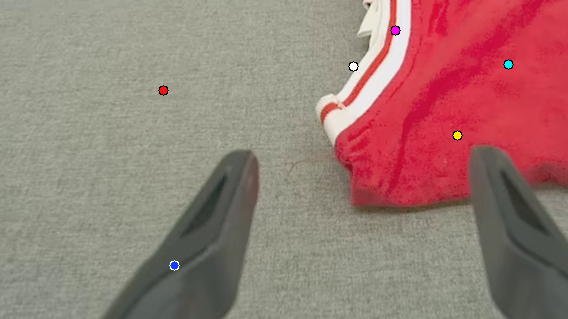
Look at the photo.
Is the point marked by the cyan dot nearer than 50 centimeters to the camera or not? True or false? true
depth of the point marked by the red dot 26.1 centimeters
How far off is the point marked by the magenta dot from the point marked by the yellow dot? 6.9 centimeters
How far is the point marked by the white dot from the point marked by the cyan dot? 7.6 centimeters
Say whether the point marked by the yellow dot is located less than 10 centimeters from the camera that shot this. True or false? false
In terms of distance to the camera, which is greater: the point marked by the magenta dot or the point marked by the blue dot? the point marked by the magenta dot
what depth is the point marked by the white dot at 26.2 centimeters
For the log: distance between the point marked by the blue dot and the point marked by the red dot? 19.1 centimeters
